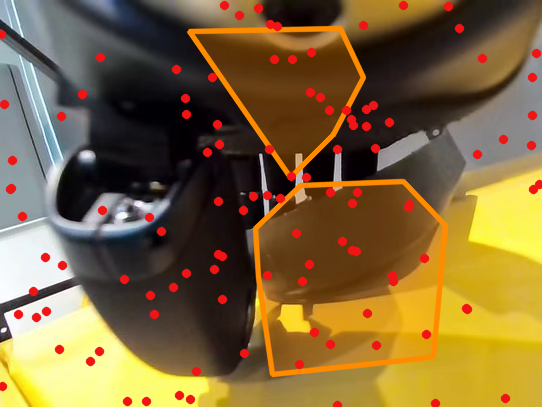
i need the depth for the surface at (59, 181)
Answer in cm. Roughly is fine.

6 centimeters

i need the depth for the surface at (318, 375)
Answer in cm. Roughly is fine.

8 centimeters

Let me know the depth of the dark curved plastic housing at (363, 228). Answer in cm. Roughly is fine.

9 centimeters

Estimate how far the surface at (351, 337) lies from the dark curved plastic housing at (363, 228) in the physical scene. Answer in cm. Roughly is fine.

4 centimeters

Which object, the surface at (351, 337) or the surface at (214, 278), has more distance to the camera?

the surface at (351, 337)

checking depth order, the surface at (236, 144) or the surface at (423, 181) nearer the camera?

the surface at (236, 144)

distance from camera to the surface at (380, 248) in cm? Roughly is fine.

9 centimeters

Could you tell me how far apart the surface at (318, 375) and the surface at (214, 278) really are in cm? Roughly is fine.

5 centimeters

